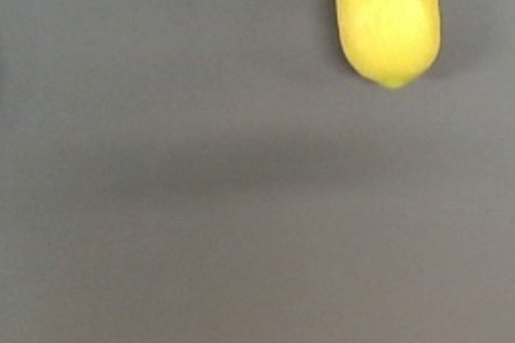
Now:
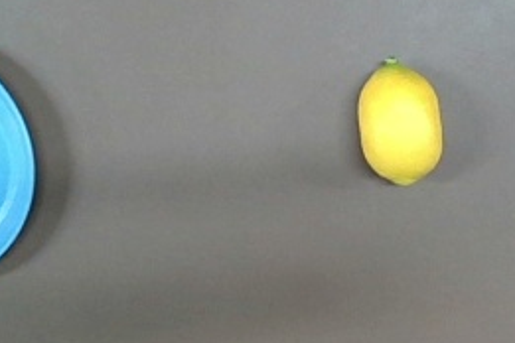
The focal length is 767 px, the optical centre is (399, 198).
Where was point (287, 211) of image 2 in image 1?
[251, 112]
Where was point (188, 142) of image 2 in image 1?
[127, 27]
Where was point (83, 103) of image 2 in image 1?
out of view
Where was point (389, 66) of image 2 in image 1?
out of view
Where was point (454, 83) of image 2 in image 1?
out of view
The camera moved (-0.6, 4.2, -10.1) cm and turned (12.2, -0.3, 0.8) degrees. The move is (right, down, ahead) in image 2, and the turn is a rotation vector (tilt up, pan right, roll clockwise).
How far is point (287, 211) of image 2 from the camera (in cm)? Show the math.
Same point in image 1: (251, 112)
Lens distortion: small
Corrected for the turn = (251, 112) rotated by (-12.2, 0.3, -0.8) degrees = (255, 278)
Shift in y = 278 − 211 = 67 px
Pixels from centre = 278 − 198 = 80 px
Depth = (focal length × move down − pixels from centre × move ahead) / shift = (767 × 4.2 − 80 × (-10.1)) / 67 = (3221.4 − (-808)) / 67 = 4029.4 / 67 = 60.1 cm
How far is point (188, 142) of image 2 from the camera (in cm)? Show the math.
Same point in image 1: (127, 27)
Lens distortion: small
Corrected for the turn = (127, 27) rotated by (-12.2, 0.3, -0.8) degrees = (137, 197)
Shift in y = 197 − 142 = 55 px
Pixels from centre = 197 − 198 = -1 px
Depth = (focal length × move down − pixels from centre × move ahead) / shift = (767 × 4.2 − (-1) × (-10.1)) / 55 = (3221.4 − 10.1) / 55 = 3211.3 / 55 = 58.4 cm
